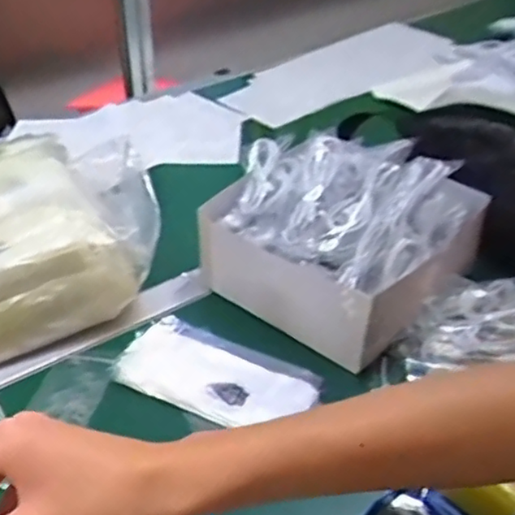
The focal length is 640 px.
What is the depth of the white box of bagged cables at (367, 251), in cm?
62.1
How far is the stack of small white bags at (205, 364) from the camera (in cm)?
58.4
